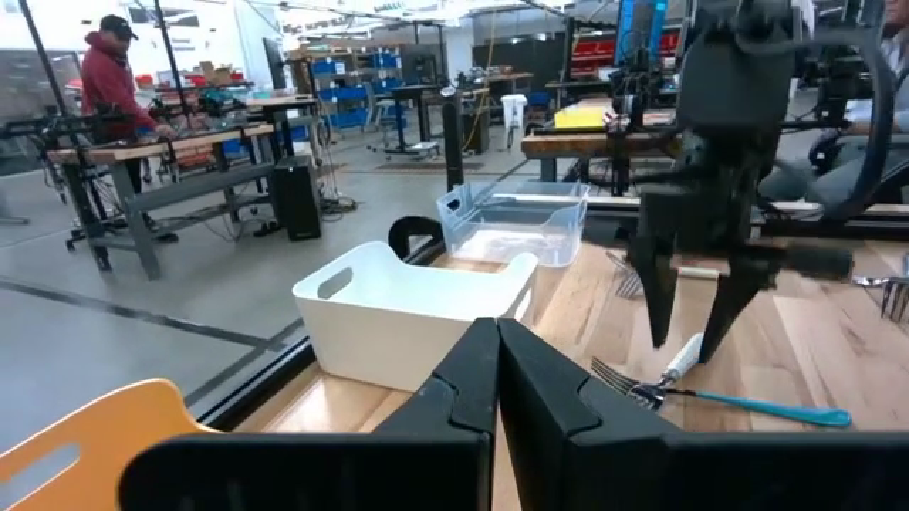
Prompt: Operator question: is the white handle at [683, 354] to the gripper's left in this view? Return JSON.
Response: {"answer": false}

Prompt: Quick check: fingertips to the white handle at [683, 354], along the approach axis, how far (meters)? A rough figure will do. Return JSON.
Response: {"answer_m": 0.25}

